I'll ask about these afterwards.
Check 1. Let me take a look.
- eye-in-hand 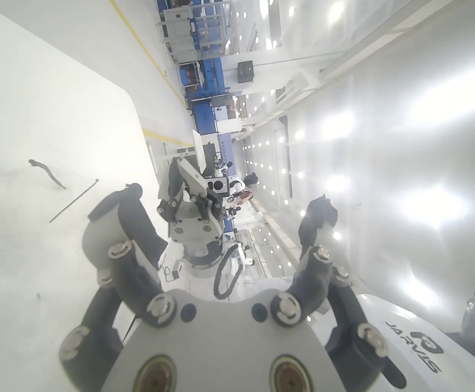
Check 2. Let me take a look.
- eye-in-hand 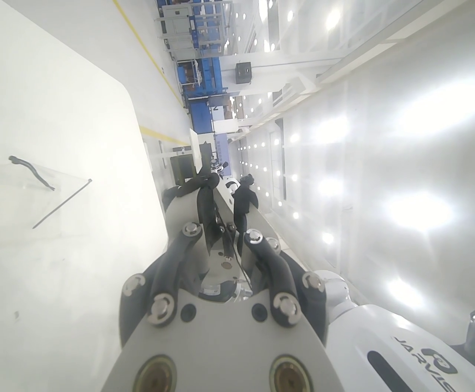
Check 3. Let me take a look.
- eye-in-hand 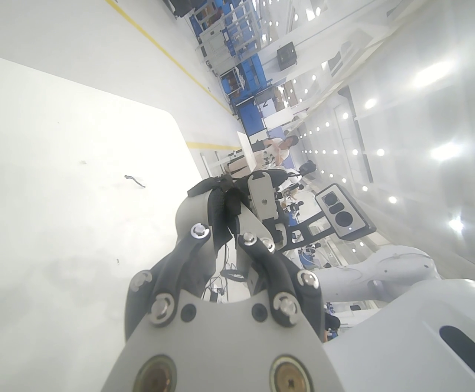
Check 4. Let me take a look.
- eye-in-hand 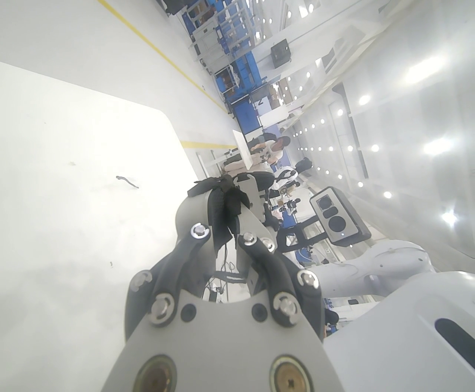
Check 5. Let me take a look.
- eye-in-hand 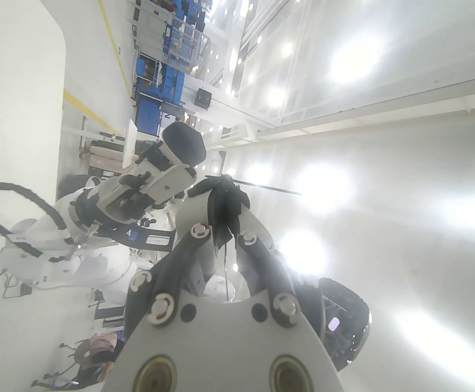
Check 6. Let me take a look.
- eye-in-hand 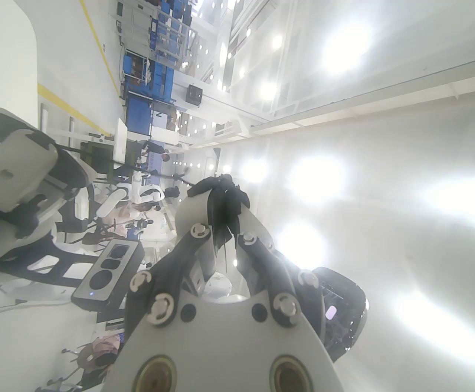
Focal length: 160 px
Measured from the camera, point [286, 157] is 22 ft away.
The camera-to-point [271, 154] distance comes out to 24 ft.
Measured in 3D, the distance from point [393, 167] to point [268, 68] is 19 ft.
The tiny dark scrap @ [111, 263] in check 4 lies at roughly 1 ft from the camera.
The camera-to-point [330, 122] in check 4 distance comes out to 24 ft.
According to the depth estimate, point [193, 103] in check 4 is 10 ft from the camera.
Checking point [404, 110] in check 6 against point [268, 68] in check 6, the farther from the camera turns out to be point [268, 68] in check 6.
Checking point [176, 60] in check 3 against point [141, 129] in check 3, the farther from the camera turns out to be point [176, 60] in check 3.
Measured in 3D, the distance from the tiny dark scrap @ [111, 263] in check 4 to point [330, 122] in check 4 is 29 ft.
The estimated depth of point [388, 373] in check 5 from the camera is 11 ft.
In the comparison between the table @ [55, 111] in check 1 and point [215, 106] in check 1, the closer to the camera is the table @ [55, 111] in check 1.
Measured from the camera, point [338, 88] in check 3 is 23 ft away.
